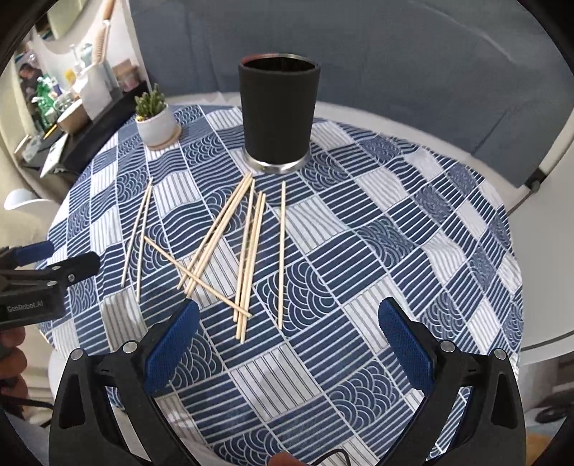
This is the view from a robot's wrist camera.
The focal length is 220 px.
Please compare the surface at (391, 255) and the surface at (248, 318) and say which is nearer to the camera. The surface at (248, 318).
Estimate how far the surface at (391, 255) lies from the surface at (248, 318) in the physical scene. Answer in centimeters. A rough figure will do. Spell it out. Twenty centimetres.
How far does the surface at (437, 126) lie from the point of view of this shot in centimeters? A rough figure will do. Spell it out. Thirty-eight centimetres.
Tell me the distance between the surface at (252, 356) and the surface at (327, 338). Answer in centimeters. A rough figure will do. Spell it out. Nine centimetres.
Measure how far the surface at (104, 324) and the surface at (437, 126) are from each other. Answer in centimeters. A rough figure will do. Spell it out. Seventy-four centimetres.
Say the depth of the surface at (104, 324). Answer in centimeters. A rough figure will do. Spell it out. Twenty-one centimetres.
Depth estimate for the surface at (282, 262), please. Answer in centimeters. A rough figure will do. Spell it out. Twenty-six centimetres.
